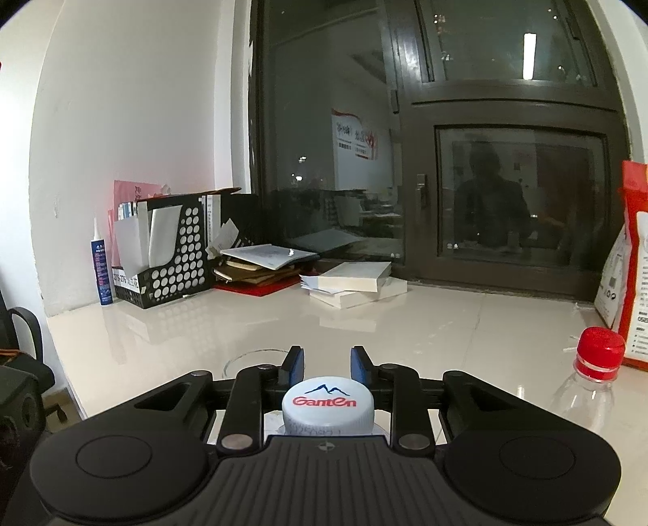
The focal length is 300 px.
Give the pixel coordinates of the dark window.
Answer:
[506, 182]

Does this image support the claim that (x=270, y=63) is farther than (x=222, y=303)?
Yes

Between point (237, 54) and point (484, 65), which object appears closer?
point (484, 65)

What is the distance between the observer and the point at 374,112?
0.878 metres

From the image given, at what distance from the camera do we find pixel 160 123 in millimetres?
906

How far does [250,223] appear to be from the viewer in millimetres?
1092

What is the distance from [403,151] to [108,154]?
0.988 m

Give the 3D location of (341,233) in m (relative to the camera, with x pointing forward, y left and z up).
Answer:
(1.068, -0.050, 0.175)

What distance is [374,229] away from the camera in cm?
99.1

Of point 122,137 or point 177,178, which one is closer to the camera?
point 122,137

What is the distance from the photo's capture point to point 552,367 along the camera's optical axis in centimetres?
38.1

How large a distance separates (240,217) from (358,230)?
1.383ft

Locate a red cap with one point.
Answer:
[600,350]

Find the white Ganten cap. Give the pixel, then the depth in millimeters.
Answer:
[327,406], 78 millimeters

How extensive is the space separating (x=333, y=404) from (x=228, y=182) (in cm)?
123.9

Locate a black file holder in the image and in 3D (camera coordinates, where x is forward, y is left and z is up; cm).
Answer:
[195,251], at (89.5, 42.0, 10.0)

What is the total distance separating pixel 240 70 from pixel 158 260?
3.051ft

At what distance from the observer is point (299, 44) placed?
3.110 ft

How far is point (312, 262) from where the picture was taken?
1102mm

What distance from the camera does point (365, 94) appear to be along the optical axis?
0.874 m

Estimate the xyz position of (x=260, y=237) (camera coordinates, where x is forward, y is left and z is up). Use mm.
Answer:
(1150, 261, 176)
